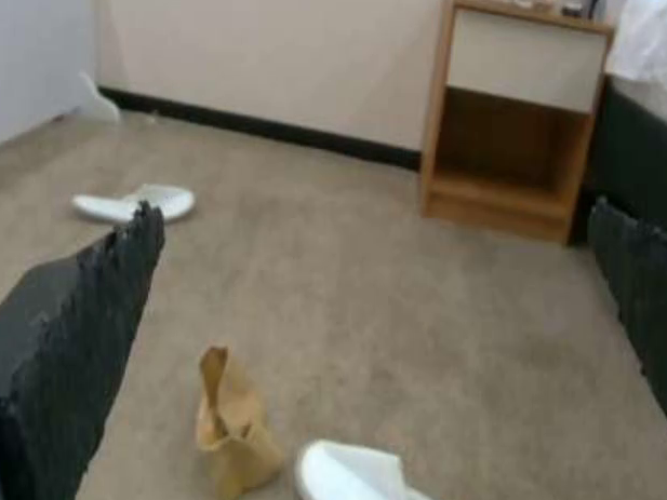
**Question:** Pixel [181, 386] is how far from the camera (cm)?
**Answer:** ~81.5cm.

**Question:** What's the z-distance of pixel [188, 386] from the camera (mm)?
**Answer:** ~817mm.

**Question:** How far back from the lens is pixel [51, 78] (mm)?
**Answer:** ~1532mm.

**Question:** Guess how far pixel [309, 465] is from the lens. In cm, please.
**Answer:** ~69.0cm.

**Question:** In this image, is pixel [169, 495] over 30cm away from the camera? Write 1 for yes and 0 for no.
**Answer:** 1

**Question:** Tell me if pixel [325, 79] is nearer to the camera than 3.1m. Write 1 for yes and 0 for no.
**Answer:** 1

